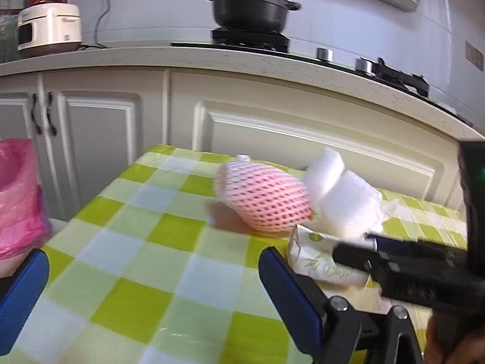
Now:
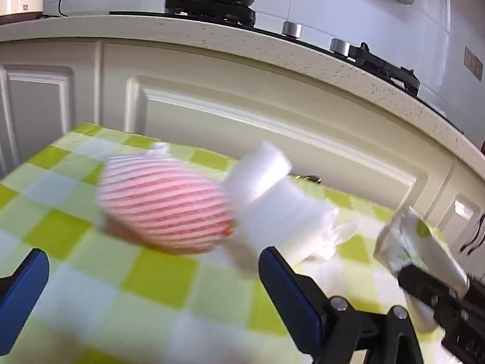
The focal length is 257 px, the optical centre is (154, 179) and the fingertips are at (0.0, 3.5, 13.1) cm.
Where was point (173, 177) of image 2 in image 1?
[276, 175]
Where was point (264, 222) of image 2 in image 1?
[338, 205]
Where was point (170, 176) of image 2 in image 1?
[274, 175]
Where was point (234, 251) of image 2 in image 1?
[318, 231]
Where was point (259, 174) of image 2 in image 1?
[326, 172]
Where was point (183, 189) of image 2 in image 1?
[282, 184]
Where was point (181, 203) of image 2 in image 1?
[282, 195]
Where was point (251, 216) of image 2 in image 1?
[327, 203]
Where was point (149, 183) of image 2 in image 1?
[262, 180]
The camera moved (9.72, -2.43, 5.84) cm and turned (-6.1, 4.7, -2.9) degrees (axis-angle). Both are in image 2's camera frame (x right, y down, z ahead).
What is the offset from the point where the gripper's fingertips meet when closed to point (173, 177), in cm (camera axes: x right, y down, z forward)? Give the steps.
Match in image 1: (276, 175)
Lens distortion: too large to triangulate
Depth by eye ≈ 21.5 cm
Right of the camera = (x - centre x) * depth / focal length = (173 - 154) * 21.5 / 257 = 1.6 cm
Down from the camera = (y - centre y) * depth / focal length = (177 - 179) * 21.5 / 257 = -0.2 cm
Offset = (right, down, depth) - fingertips = (1.6, -0.2, 21.5) - (0.0, 3.5, 13.1) = (1.6, -3.7, 8.4) cm
Would closing now pinch that exact spot? no
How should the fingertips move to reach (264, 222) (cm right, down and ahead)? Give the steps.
Match in image 1: (338, 205)
Lens distortion: too large to triangulate
Depth by eye ≈ 19.2 cm
Right of the camera ≈ 8.9 cm
Down from the camera ≈ 3.5 cm
Offset = (right, down, depth) - fingertips = (8.9, 3.5, 19.2) - (0.0, 3.5, 13.1) = (8.9, 0.0, 6.1) cm
Would closing now pinch that exact spot? no
